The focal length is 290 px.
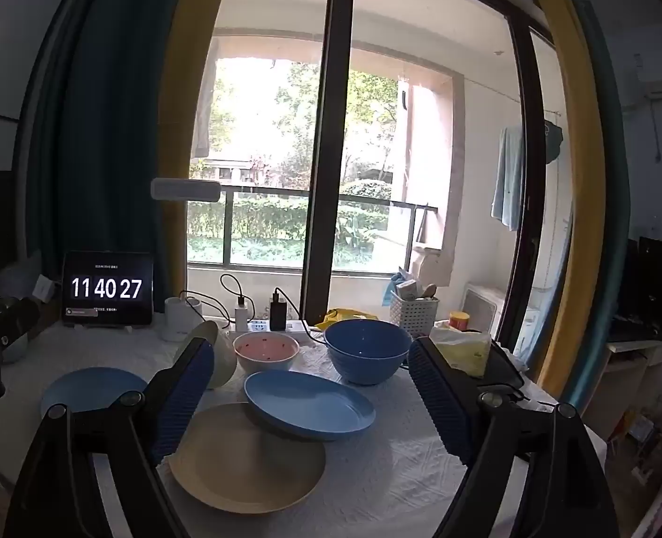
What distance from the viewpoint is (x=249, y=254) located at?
2.172m

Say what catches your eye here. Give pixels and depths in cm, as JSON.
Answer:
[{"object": "table", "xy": [386, 494], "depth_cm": 26.2}]

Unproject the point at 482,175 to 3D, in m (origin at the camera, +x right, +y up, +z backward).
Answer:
(1.357, 0.808, -2.222)

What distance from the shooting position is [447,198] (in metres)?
2.252

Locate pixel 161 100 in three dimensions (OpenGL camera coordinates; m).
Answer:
(-0.373, 0.376, -0.484)

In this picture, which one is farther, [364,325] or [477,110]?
[477,110]

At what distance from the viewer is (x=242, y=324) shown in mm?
610

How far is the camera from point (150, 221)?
0.565 m

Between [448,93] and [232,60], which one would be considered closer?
[232,60]

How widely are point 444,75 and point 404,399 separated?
2.636 m

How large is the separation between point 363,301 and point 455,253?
918 millimetres

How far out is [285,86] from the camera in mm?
1832

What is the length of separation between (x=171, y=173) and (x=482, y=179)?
2.462m

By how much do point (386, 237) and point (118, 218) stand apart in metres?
2.097

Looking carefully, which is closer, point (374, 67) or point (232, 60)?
point (232, 60)

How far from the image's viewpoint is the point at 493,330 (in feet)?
6.512

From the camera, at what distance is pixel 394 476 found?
0.291m

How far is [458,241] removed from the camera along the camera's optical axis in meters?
2.351
